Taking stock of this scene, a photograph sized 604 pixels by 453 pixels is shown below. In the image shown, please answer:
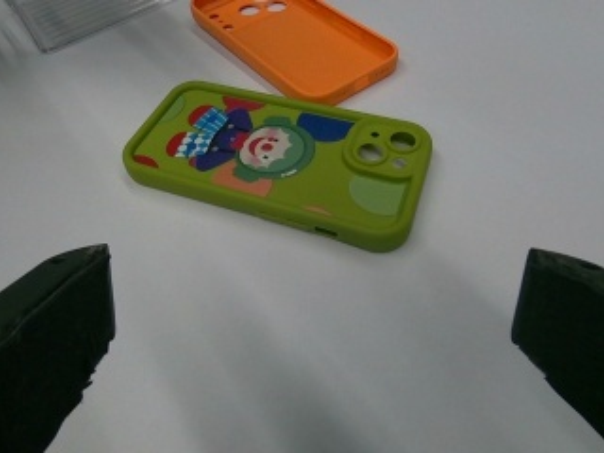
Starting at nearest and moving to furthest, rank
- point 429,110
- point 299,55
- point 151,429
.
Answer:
point 151,429 → point 429,110 → point 299,55

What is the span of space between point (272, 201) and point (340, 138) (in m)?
0.050

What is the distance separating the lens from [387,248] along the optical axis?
0.598 ft

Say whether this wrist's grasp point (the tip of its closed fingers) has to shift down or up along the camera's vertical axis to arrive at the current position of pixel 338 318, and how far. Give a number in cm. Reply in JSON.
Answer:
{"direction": "down", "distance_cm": 2.9}

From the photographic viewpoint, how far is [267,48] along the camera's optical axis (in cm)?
27.3

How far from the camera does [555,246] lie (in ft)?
0.599

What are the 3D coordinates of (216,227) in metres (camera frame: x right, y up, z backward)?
(-0.042, 0.000, -0.195)

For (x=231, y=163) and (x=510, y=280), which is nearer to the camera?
(x=510, y=280)

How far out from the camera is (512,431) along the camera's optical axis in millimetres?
143

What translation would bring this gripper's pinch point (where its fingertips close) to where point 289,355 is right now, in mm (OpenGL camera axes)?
(-5, -42, -47)

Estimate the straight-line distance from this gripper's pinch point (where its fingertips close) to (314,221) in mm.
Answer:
72

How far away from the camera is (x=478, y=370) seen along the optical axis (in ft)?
0.507

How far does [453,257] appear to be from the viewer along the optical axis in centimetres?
18.1

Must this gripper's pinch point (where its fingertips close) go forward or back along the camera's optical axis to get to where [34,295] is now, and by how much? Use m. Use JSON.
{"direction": "back", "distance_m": 0.052}

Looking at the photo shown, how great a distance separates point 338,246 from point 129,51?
217mm

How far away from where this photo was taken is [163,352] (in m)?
0.162

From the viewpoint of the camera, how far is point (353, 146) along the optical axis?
0.670 feet

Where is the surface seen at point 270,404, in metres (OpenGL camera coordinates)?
(-0.012, -0.066, -0.150)

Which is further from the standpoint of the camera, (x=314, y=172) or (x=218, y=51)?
(x=218, y=51)

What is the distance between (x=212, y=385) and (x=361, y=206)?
0.097 metres

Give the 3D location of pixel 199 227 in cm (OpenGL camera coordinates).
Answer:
(-5.0, 0.0, -19.6)

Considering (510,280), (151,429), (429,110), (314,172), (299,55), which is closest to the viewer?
(151,429)

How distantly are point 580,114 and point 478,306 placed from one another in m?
0.131

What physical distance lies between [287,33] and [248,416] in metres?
0.242

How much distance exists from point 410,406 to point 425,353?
2.1cm

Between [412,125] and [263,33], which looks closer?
[412,125]

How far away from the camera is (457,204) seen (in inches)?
7.75
